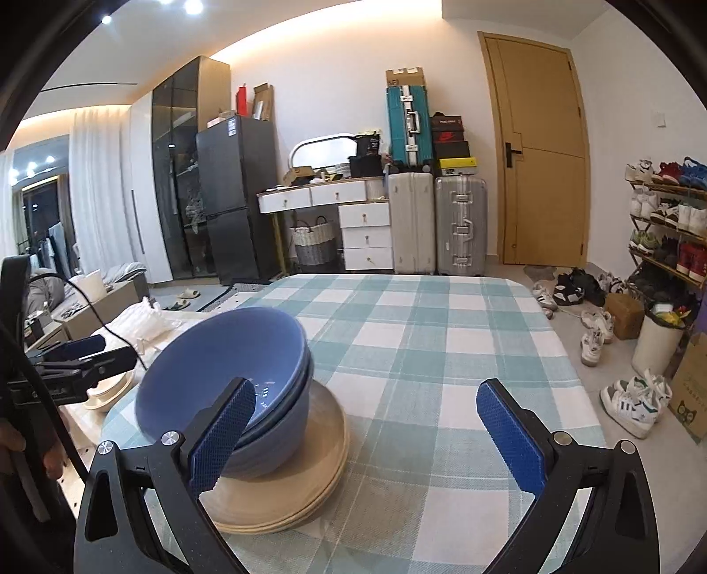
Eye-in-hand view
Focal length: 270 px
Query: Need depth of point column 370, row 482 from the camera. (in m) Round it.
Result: approximately 0.20 metres
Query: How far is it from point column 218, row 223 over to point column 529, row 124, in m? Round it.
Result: approximately 2.71 metres
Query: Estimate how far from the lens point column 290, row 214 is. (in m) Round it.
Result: approximately 2.14 metres
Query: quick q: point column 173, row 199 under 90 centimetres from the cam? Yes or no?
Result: no
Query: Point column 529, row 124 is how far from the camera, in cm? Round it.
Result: approximately 157 centimetres
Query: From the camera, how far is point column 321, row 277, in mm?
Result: approximately 719 millimetres
